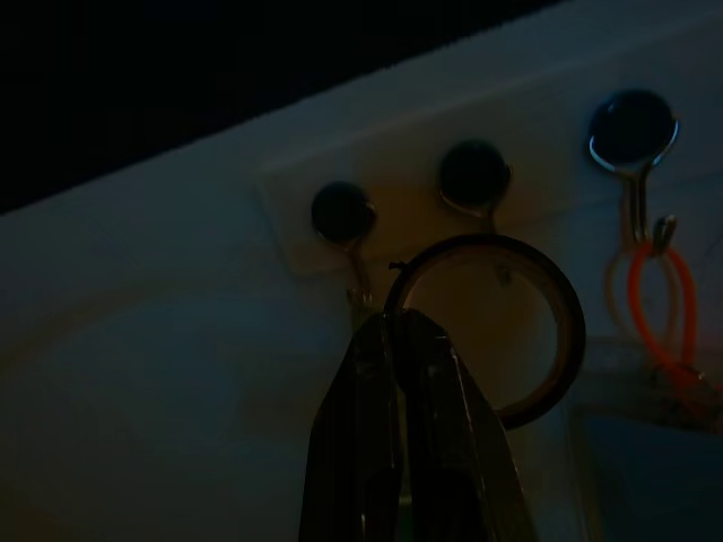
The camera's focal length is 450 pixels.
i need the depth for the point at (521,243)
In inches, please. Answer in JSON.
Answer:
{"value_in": 4.5}
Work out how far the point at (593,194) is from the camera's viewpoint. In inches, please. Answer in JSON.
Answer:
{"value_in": 5.6}
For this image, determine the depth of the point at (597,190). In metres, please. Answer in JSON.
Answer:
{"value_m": 0.143}
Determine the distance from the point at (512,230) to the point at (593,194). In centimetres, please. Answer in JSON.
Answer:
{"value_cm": 2.7}
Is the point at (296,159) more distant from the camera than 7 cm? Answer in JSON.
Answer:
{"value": true}
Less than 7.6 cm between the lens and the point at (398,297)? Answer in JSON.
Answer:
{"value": false}
